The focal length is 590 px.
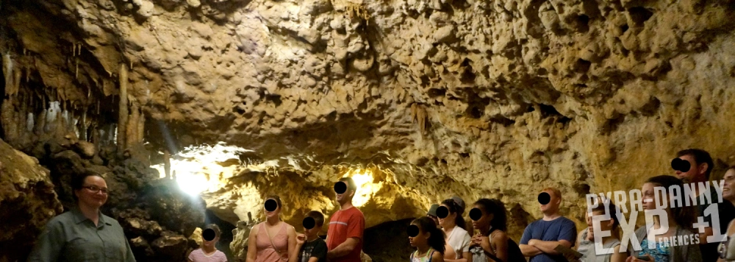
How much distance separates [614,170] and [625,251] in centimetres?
176

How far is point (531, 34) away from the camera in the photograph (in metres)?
4.81

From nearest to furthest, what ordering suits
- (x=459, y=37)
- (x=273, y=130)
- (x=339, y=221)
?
(x=339, y=221), (x=459, y=37), (x=273, y=130)

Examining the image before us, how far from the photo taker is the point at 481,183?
667 cm

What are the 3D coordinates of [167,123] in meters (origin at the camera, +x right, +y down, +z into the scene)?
(-2.25, -0.09, 6.58)

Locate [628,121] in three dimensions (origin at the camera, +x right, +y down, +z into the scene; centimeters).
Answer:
(207, -8, 466)

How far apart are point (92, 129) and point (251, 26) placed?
7.05ft

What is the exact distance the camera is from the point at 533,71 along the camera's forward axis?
5.06 metres

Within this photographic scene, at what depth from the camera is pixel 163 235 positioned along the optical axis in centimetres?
596

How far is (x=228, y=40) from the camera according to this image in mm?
6508

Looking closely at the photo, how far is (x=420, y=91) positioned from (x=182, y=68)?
8.58ft

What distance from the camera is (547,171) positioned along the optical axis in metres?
5.89

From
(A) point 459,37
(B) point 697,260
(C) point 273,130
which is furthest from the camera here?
(C) point 273,130

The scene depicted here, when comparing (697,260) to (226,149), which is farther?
(226,149)

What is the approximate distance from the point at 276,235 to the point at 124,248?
102cm

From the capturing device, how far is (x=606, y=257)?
3.31 meters

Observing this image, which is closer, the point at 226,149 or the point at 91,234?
the point at 91,234

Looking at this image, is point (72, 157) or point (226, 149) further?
point (226, 149)

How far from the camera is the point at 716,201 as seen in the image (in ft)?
9.75

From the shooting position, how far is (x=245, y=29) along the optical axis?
21.3 feet

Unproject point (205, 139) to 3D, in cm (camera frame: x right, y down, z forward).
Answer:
(-191, 10, 689)

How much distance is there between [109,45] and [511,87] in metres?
4.15

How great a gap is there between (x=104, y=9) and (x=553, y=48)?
4414 millimetres
